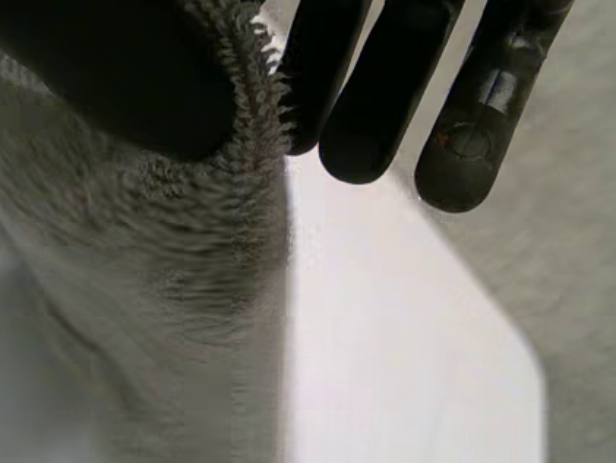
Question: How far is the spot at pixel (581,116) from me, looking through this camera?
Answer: 0.588 m

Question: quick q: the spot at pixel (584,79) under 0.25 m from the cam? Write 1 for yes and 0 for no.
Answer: 0

